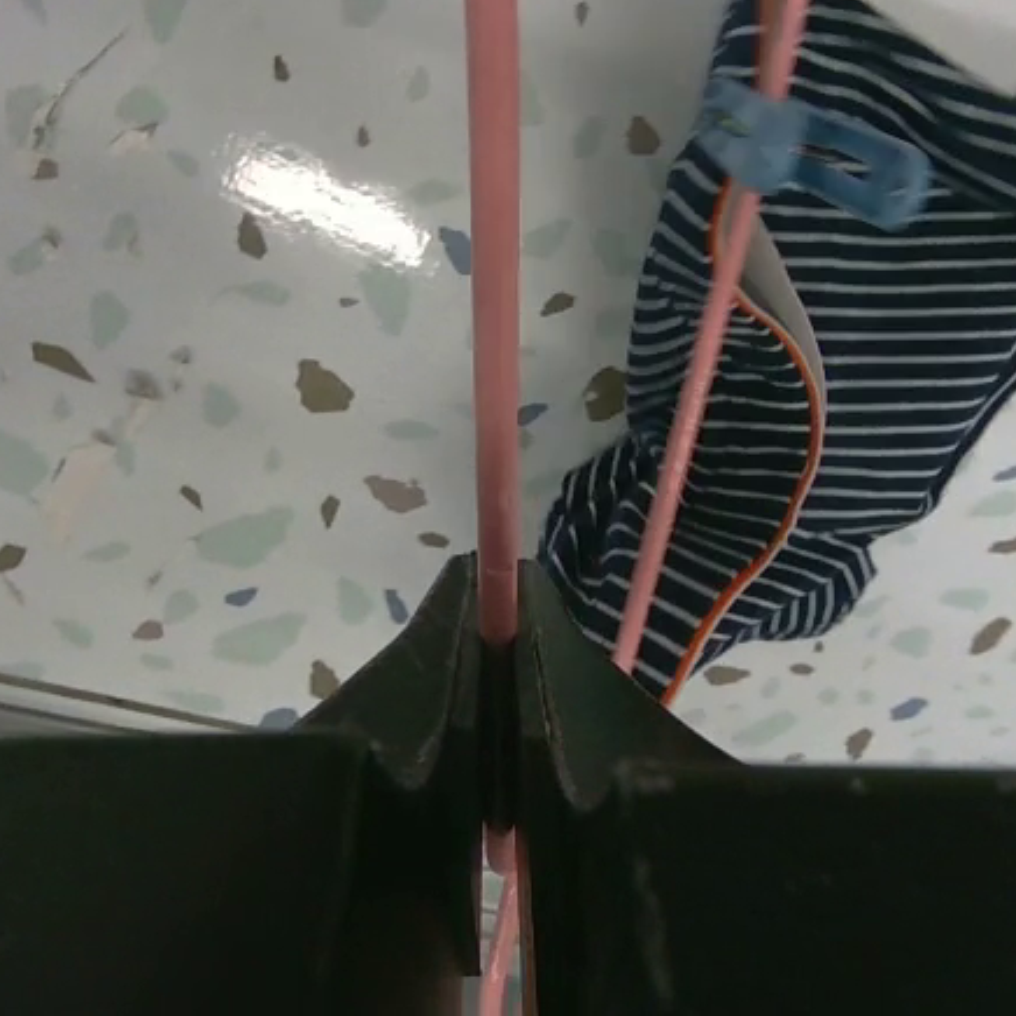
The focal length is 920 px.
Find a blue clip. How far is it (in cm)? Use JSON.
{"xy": [765, 131], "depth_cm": 19.7}
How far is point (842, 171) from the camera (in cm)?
23.5
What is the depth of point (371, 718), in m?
0.082
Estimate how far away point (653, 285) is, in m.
0.255
